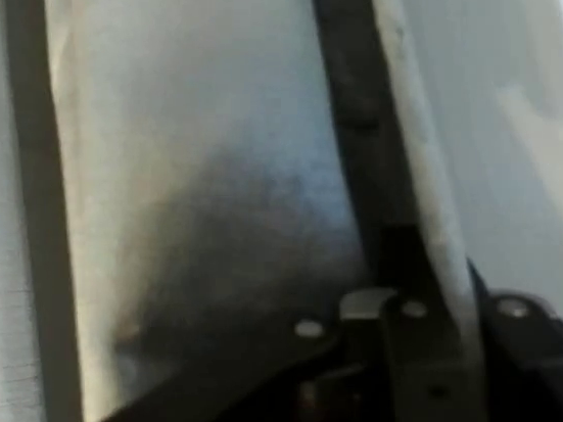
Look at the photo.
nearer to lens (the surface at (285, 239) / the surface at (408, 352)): The surface at (408, 352).
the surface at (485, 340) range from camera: 121 millimeters.
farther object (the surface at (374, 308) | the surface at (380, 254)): The surface at (380, 254).
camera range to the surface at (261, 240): 153 millimeters.
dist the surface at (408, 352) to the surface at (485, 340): 18 millimeters.
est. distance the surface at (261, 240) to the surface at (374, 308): 30 millimeters.
